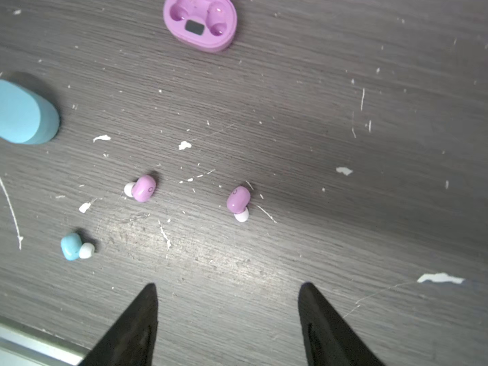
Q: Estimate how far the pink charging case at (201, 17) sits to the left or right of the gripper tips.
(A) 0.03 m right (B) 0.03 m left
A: (B) 0.03 m left
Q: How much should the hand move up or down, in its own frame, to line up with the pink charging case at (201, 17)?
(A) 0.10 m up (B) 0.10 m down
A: (A) 0.10 m up
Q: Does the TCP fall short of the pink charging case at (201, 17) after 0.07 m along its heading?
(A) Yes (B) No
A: (A) Yes
